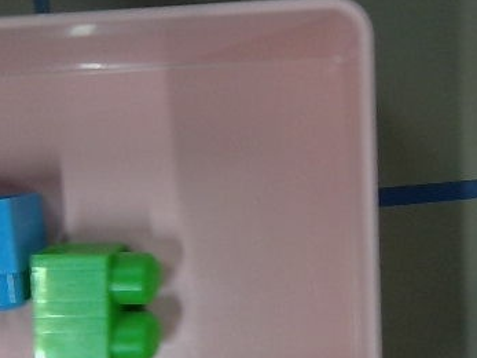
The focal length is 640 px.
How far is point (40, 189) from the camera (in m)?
0.346
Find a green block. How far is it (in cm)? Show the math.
Location: (91, 288)
Edge pixels: (33, 310), (145, 310)
Span in pixels = 145 − 33 = 112 px
Real span ≈ 5.5 cm
Depth = focal length × real span ÷ span in pixels = 640 × 5.5 ÷ 112 = 31.4 cm
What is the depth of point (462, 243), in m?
0.346
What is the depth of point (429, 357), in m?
0.354
